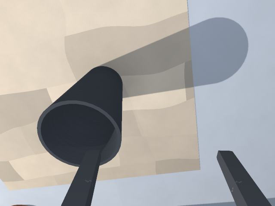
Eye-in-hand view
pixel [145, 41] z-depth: 0.237 m
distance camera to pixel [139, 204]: 0.385 m
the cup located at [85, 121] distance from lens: 0.230 m
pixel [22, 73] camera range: 0.262 m
